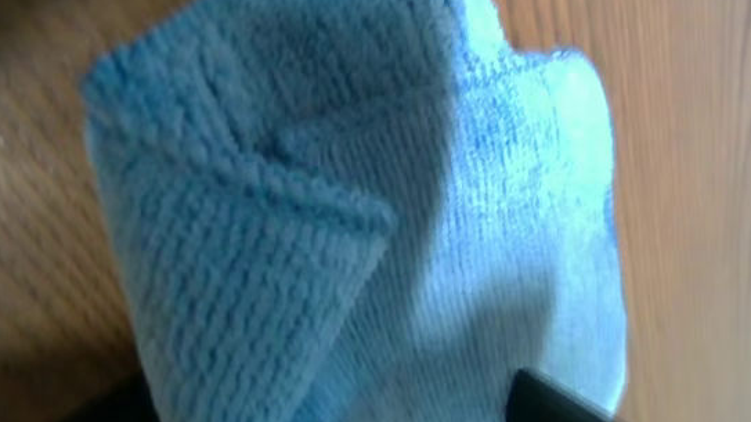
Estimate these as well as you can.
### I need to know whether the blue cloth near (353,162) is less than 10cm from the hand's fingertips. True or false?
true

